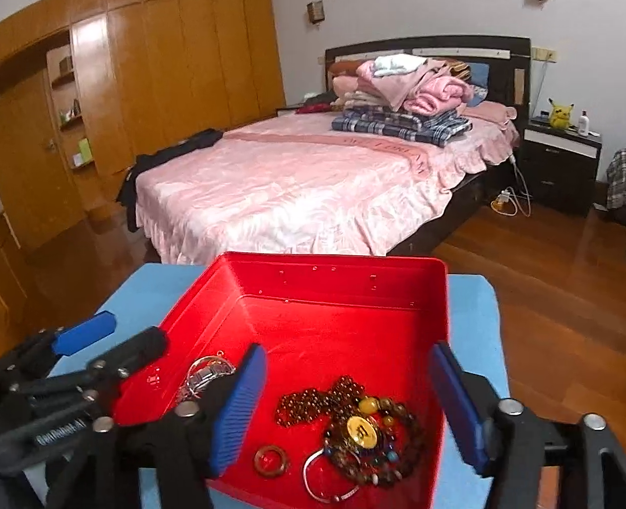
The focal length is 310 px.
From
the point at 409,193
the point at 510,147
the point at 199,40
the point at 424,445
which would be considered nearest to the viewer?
the point at 424,445

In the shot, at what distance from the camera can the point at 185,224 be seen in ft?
2.661

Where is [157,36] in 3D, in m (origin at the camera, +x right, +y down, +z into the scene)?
(-1.640, -2.181, 2.248)

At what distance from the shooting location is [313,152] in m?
1.138

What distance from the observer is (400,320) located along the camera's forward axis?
11.94 inches

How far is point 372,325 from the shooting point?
0.307 meters

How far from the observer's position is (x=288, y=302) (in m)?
0.362

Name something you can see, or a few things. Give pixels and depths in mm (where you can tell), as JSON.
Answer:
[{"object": "yellow pendant", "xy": [368, 432], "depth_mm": 200}, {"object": "brown bead chain", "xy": [315, 402]}, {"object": "red tray", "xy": [328, 266], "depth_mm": 315}, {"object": "reddish ring", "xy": [271, 461]}]

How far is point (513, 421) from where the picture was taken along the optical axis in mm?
60

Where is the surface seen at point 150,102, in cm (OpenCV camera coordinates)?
(-166.4, -151.0, 252.8)

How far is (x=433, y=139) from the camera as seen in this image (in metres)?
1.096

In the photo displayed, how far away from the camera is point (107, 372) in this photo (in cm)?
11.6

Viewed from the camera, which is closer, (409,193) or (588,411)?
(588,411)

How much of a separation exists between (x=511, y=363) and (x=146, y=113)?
337.8cm

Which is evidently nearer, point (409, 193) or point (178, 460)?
point (178, 460)

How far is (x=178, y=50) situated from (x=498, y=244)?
10.838 feet

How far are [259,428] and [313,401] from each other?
0.174ft

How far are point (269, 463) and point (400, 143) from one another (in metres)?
1.165
